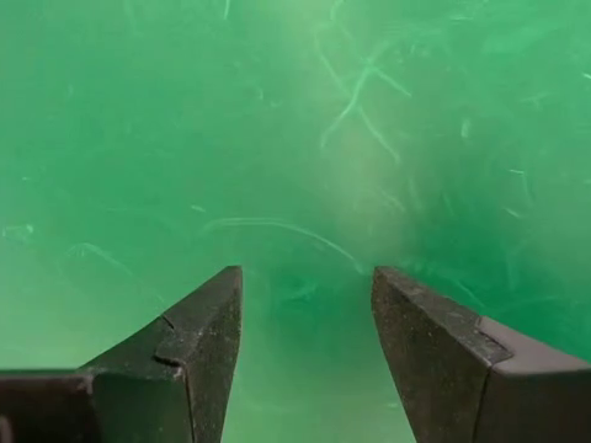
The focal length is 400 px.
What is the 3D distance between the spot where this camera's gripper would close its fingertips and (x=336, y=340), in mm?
16

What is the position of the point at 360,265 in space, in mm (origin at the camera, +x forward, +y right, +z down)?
(111, 18, 12)

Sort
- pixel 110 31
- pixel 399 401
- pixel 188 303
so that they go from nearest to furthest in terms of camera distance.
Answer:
pixel 188 303
pixel 399 401
pixel 110 31

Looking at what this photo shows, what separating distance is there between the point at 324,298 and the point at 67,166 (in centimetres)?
10.9

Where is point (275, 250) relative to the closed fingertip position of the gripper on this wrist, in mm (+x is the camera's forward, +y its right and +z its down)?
(10, -12, -10)

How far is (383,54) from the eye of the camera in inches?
4.36

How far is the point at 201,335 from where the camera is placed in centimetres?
6.8

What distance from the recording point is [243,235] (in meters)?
0.123

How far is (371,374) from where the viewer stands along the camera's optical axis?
0.360 feet

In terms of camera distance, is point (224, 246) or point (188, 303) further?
point (224, 246)

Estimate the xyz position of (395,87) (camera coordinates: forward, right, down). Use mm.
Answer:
(109, 27, -36)

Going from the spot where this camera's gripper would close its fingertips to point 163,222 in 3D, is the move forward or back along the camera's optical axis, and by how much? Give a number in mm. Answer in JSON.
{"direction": "forward", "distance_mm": 23}

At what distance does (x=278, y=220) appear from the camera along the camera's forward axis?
0.120m

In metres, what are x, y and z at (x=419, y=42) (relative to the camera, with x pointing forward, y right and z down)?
(0.108, 0.033, -0.048)

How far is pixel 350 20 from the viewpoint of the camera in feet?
0.374

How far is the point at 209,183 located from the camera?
12.7cm

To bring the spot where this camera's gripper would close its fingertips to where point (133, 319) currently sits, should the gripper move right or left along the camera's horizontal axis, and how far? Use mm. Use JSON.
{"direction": "left", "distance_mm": 61}

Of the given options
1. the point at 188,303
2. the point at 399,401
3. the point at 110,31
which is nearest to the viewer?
the point at 188,303

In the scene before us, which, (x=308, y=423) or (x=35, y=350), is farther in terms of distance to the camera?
(x=35, y=350)

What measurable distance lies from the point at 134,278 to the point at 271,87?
0.255 ft

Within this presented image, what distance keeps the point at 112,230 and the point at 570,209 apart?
0.137 metres

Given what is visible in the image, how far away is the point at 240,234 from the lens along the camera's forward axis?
12.3 cm

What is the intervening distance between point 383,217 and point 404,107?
30mm

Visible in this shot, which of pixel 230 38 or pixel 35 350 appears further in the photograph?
pixel 35 350

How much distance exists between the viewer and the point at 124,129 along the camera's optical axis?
5.48 inches

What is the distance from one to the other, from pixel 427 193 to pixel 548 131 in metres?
0.031

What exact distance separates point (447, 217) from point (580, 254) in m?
0.030
